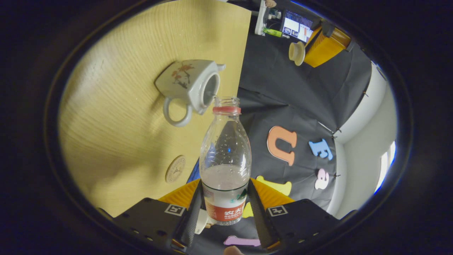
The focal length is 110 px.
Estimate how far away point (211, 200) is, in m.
0.109
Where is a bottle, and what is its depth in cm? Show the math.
Location: (225, 157)
Edges: (199, 161), (251, 161)
Size in pixels = 251 − 199 = 52 px
True size ≈ 5.5 cm
Distance from the camera = focal length × true size ÷ size in pixels = 110 × 5.5 ÷ 52 = 11.6 cm
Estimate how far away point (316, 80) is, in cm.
73.7
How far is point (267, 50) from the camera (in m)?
0.712
